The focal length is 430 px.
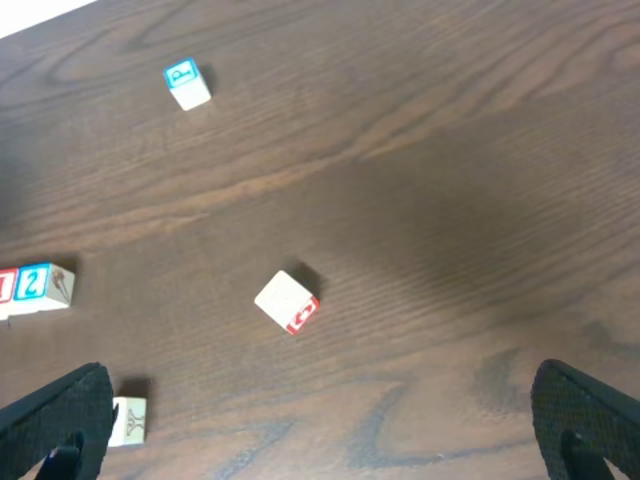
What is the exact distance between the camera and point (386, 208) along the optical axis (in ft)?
1.13

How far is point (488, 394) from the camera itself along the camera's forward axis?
0.28 meters

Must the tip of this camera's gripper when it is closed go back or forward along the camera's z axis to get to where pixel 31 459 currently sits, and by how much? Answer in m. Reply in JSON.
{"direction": "back", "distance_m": 0.021}

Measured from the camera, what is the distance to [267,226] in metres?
0.36

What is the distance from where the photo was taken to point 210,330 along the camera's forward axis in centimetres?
33.3

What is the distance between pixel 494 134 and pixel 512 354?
17.5 centimetres

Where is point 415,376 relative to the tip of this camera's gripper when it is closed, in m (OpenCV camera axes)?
(0.066, 0.058, 0.200)

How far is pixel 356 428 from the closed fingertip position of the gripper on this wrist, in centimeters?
21.6

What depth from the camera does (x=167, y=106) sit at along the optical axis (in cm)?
43.2

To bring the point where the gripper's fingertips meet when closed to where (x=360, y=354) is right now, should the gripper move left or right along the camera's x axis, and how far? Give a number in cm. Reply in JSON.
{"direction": "right", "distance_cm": 3.0}

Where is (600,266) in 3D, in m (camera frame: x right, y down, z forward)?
(0.194, 0.018, 0.299)

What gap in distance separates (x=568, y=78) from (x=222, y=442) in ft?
1.30

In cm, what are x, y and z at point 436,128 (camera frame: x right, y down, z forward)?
(9.8, -9.4, 36.5)

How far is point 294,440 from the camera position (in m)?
0.29

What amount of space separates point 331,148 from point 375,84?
7.7cm

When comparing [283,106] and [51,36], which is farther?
[51,36]

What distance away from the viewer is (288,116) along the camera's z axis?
1.307ft

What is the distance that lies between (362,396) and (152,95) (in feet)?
1.17

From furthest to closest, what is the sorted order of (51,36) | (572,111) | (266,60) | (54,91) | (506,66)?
(51,36) → (54,91) → (266,60) → (506,66) → (572,111)

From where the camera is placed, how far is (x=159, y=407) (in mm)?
317

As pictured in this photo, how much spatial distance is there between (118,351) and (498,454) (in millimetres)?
283

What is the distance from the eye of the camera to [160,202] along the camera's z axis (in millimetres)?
388

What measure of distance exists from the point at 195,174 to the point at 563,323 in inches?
12.48

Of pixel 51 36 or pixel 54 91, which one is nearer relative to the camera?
pixel 54 91

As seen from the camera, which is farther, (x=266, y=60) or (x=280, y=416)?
(x=266, y=60)

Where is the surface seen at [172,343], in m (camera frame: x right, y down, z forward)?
(-0.114, 0.080, 0.334)

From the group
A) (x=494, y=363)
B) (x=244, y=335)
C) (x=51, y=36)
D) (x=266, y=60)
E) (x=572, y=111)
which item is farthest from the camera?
(x=51, y=36)
